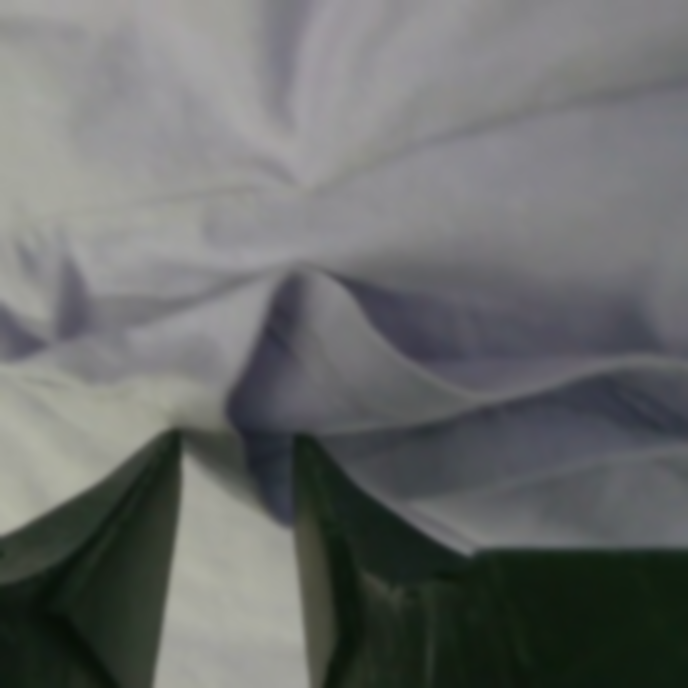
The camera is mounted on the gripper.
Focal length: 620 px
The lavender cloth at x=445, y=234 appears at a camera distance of 5.4 inches.
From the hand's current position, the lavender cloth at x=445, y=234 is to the right.
